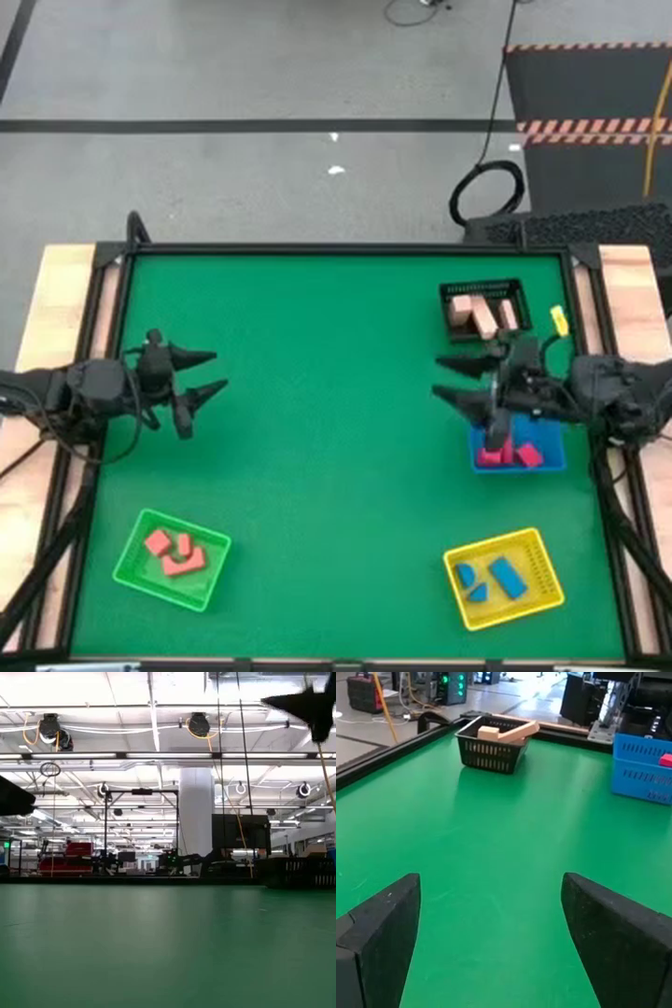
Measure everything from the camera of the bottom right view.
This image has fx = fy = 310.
Question: How far is the blue tray near <651, 771> from where the picture was taken?
(A) 29.0 in (B) 9.8 in (C) 16.8 in
Answer: (C) 16.8 in

Question: Which side would I find the blue tray near <651, 771> on relative to my fingers, left or right?
(A) right (B) left
Answer: (A) right

